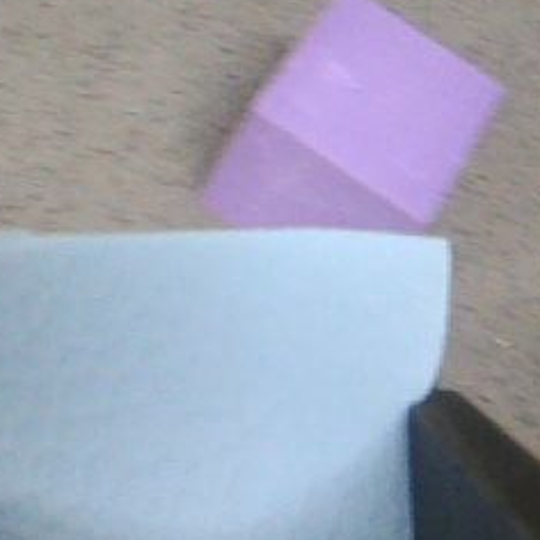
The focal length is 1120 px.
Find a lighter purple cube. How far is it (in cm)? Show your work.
Pixel: (360, 133)
Opposite edges: (264, 88), (444, 196)
Apparent size = √((444 - 264)² + (196 - 88)²) = 210 px
Physical size ≈ 5.9 cm
Distance = focal length × physical size / apparent size = 1120 × 5.9 / 210 = 31.5 cm
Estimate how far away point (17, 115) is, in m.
0.362
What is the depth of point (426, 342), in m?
0.109
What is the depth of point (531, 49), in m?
0.434
